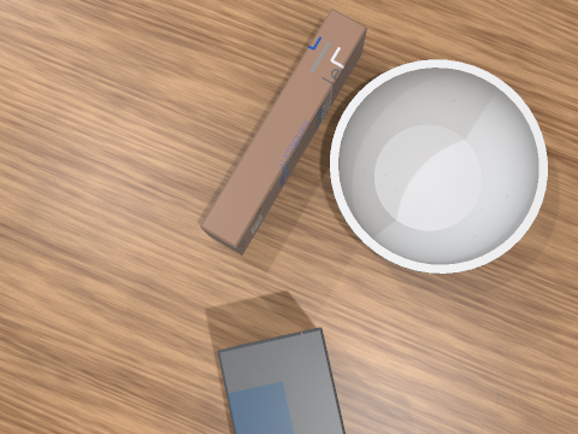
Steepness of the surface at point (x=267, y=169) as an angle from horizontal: 0°
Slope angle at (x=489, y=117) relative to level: 54°
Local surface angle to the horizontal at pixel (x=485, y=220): 45°
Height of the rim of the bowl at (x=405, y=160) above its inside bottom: 27 millimeters
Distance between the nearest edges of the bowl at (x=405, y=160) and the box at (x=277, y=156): 9 millimeters
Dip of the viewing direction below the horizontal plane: 82°
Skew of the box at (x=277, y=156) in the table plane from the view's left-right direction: 60°
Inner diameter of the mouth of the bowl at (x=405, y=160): 78 millimeters
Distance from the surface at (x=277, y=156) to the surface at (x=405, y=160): 62 millimeters
